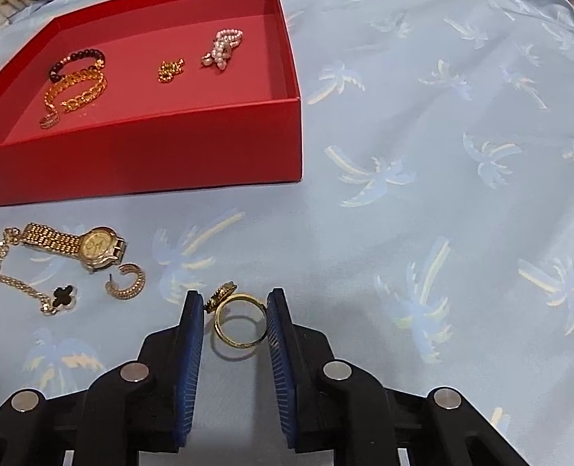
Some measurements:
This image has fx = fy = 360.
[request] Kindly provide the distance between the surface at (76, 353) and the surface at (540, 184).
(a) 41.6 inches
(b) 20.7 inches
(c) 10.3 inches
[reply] (c) 10.3 inches
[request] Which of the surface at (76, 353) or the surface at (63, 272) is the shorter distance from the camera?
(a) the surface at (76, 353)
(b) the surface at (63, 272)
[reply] (a) the surface at (76, 353)
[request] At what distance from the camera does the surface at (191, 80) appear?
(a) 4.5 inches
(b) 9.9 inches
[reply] (b) 9.9 inches
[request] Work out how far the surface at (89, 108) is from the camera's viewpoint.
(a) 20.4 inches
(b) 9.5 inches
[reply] (b) 9.5 inches
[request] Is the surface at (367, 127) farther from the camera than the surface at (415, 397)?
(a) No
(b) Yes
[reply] (b) Yes
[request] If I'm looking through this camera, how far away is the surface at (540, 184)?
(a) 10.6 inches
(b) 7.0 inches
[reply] (b) 7.0 inches
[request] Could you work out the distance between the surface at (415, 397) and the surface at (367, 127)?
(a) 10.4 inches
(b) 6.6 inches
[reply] (b) 6.6 inches
